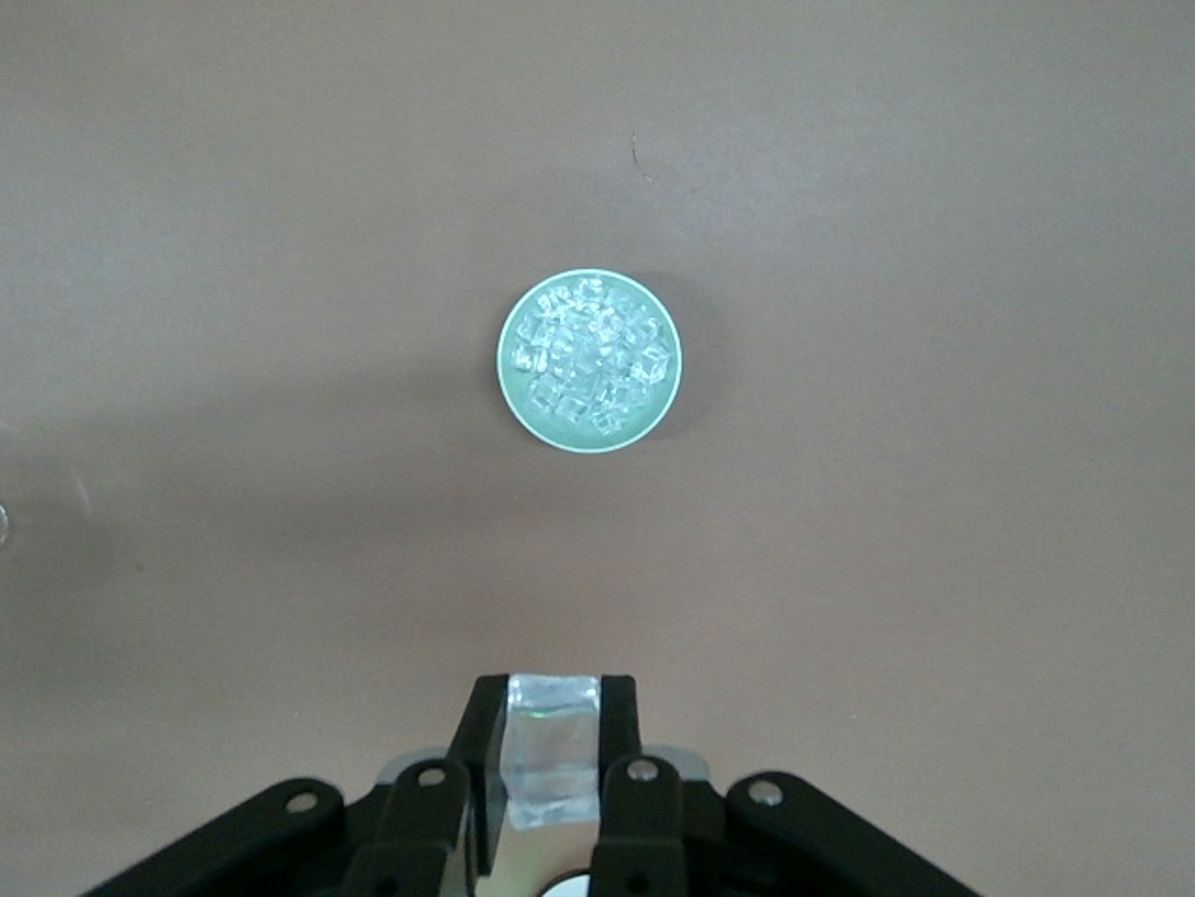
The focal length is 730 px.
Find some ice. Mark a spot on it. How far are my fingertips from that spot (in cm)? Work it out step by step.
Where the fingertips would meet: at (554, 714), depth ≈ 16.4 cm
Ice: at (549, 742), depth ≈ 14.1 cm
Ahead = object depth − fingertip depth = 14.1 − 16.4 = -2.3 cm
Right of the fingertips ≈ 0.1 cm
Down from the fingertips ≈ -0.3 cm
Straight-line distance = √(ahead² + right² + down²) = √((-2.3)² + 0.1² + (-0.3)²) = 2.3 cm
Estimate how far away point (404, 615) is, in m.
0.637
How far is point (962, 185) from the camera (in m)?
0.534
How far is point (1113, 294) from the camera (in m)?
0.551
